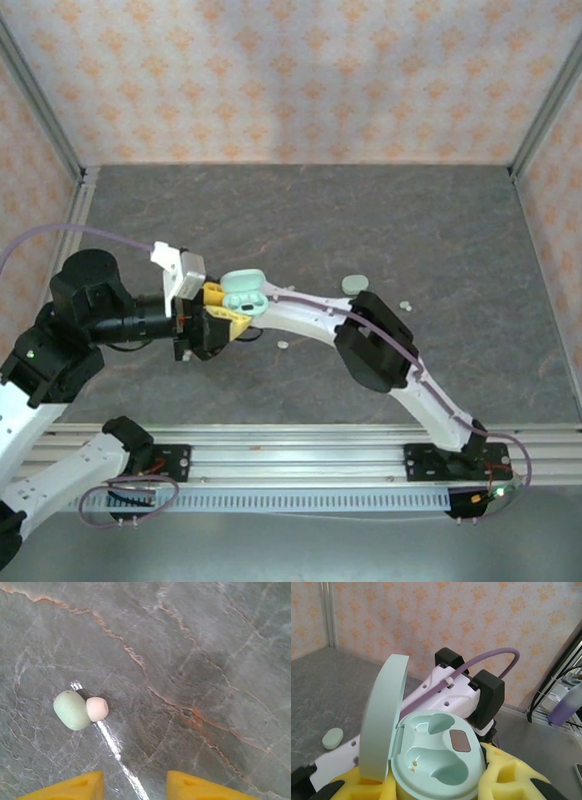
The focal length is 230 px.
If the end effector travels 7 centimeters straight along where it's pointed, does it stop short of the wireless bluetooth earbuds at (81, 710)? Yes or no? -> No
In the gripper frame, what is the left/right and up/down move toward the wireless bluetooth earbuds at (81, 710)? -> Left: 2.7 centimeters / up: 1.7 centimeters
